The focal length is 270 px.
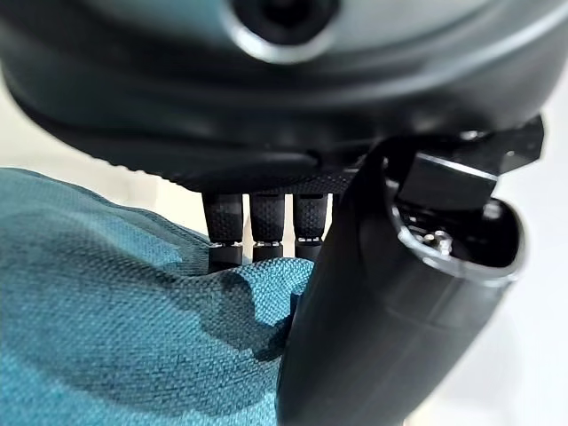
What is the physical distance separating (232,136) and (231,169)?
13mm

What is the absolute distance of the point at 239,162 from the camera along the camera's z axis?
68mm

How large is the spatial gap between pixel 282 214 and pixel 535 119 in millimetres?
100

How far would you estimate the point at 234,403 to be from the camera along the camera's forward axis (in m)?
0.086

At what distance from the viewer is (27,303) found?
0.091 metres

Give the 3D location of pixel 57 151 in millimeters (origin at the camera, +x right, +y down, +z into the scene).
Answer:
(-227, -68, 254)

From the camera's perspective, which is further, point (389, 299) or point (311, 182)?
point (311, 182)

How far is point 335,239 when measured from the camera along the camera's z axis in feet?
0.232

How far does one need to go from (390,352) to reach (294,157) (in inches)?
2.09

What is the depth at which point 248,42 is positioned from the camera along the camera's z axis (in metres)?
0.048

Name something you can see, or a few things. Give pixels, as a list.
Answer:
- fabric (106, 311)

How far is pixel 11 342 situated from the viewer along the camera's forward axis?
85 millimetres

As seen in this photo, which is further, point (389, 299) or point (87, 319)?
point (87, 319)

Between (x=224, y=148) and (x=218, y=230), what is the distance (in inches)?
2.57

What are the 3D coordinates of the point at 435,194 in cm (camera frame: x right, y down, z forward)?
(3.2, -0.7, 6.2)

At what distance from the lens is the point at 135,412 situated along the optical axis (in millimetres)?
84

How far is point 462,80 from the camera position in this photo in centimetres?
4.9
